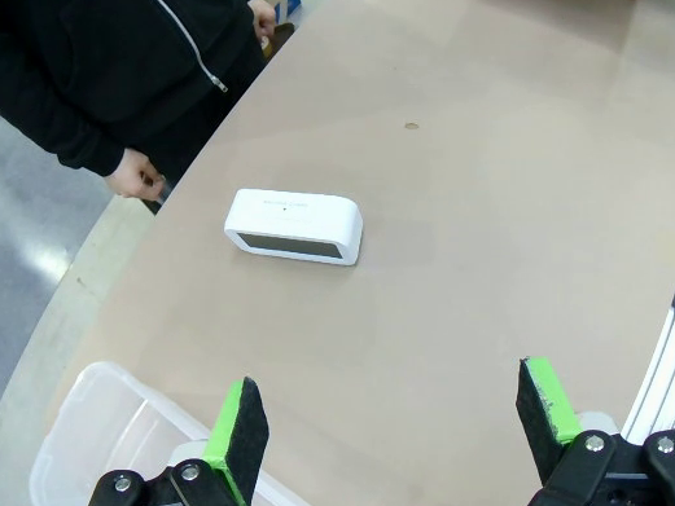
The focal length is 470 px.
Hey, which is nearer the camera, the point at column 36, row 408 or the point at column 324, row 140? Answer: the point at column 324, row 140
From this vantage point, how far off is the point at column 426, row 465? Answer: 41.5 cm
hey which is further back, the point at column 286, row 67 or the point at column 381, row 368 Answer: the point at column 286, row 67
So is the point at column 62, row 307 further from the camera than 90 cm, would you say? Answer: yes
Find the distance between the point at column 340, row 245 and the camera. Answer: 44.5 cm
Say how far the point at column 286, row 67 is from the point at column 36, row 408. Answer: 167.5 cm
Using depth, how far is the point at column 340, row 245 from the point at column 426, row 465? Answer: 23.0 cm
